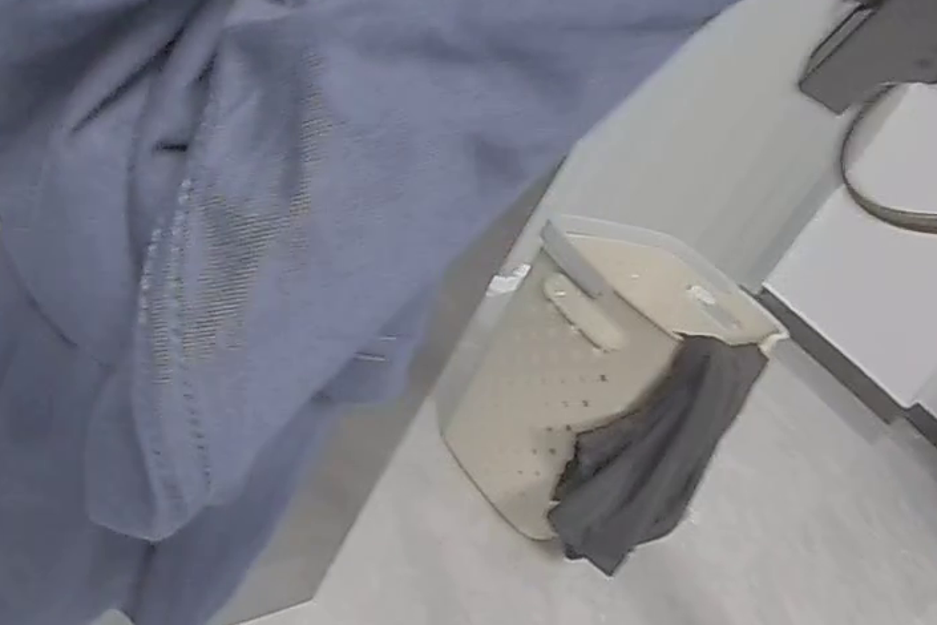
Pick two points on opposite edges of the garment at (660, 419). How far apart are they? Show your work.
Real size ≈ 28.1 cm
Edges: (585, 559), (705, 337)
Size in the image = √((705 − 585)² + (559 − 337)²) = 252 px
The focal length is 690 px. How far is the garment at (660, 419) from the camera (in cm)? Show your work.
Depth = focal length × real size / size in the image = 690 × 28.1 / 252 = 76.9 cm
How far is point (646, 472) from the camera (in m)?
0.740
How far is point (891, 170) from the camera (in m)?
2.261
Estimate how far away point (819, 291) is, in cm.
243.2
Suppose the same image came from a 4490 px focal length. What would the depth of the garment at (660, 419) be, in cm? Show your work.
Depth = focal length × real size / size in the image = 4490 × 28.1 / 252 = 500.7 cm
